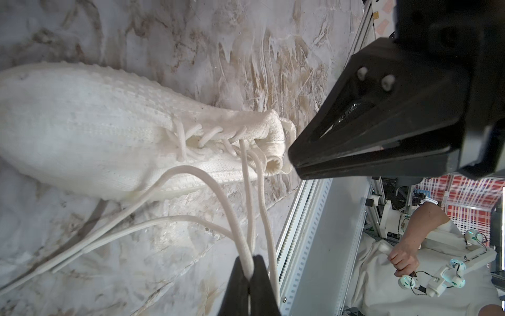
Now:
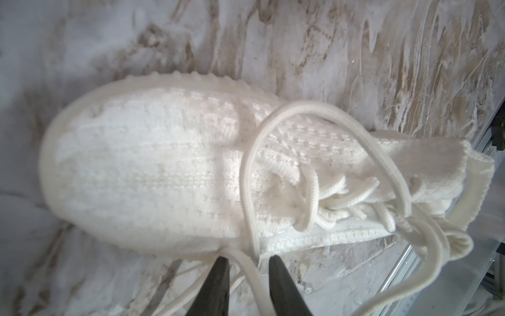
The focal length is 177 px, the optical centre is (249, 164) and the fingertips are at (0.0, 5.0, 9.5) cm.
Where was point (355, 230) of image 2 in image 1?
[230, 171]
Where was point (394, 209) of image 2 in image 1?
[238, 147]
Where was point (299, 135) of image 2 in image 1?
[174, 105]
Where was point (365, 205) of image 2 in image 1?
[219, 144]
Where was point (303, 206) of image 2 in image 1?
[177, 146]
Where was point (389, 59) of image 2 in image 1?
[243, 68]
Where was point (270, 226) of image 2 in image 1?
[160, 159]
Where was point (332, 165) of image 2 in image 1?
[196, 121]
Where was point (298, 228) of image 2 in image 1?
[179, 160]
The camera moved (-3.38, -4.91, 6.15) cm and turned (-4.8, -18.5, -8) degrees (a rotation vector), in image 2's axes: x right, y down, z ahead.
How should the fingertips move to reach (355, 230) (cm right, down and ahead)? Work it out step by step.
Same point in image 1: (230, 171)
Lens distortion: small
With the camera's turn undone = (230, 171) rotated by (4.8, 18.5, 8) degrees = (288, 157)
Disparity in y = 157 - 230 = -73 px
Pixels from centre = 157 - 164 = -7 px
Depth = (focal length · move down - pixels from centre · move ahead) / disparity = (177 · (-4.91) - (-7) · 6.15) / (-73) = (-869.07 - (-43.05)) / (-73) = -826.02 / (-73) = 11.3 cm
Right of the camera ≈ 6.8 cm
Down from the camera ≈ 4.0 cm
From the fingertips = (right, down, depth) - fingertips = (6.8, 4.0, 11.3) - (0.0, 5.0, 9.5) = (6.8, -1.0, 1.8) cm
Between the fingers? no
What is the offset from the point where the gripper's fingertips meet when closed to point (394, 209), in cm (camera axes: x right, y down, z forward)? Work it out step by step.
Same point in image 1: (238, 147)
Lens distortion: small
With the camera's turn undone = (238, 147) rotated by (4.8, 18.5, 8) degrees = (300, 134)
Disparity in x = 300 - 394 = -94 px
Pixels from centre = 300 - 249 = 51 px
Depth = (focal length · move right - pixels from centre · move ahead) / disparity = (177 · (-3.38) - 51 · 6.15) / (-94) = (-598.26 - 313.65) / (-94) = -911.91 / (-94) = 9.7 cm
Right of the camera ≈ 8.0 cm
Down from the camera ≈ 2.3 cm
From the fingertips = (right, down, depth) - fingertips = (8.0, 2.3, 9.7) - (0.0, 5.0, 9.5) = (8.0, -2.7, 0.2) cm
Between the fingers? no
